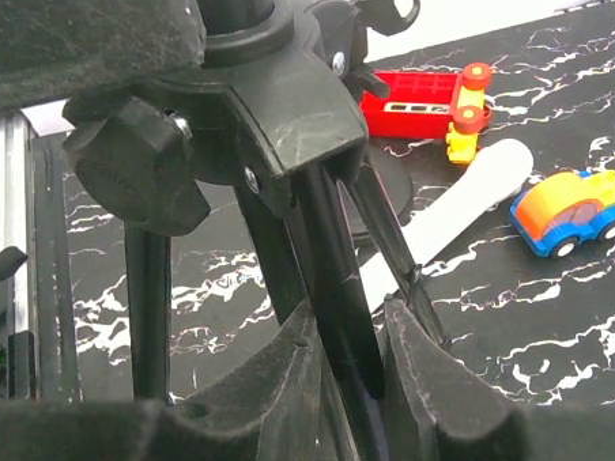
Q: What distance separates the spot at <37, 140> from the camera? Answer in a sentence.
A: It's about 597 millimetres away.
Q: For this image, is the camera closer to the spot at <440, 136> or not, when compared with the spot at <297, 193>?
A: No
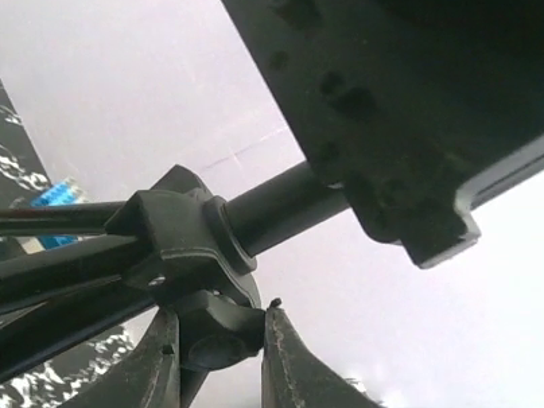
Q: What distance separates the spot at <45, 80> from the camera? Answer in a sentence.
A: It's about 700 millimetres away.
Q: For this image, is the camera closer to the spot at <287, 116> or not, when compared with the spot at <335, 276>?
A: Yes
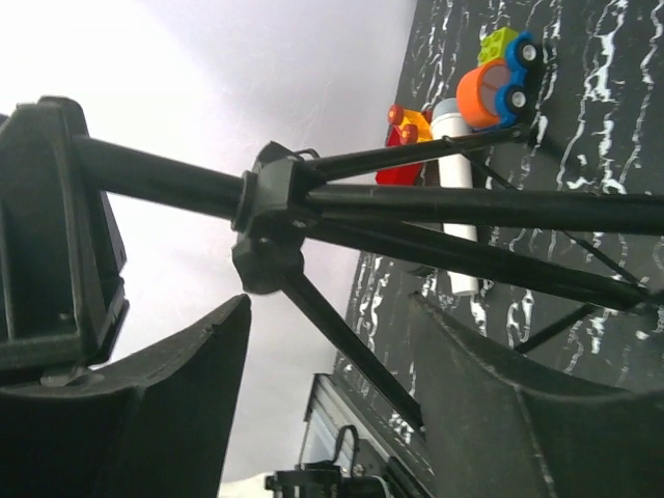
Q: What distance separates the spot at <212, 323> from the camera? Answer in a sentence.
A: It's about 113 millimetres away.
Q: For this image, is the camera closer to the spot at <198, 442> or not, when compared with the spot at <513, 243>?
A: Yes
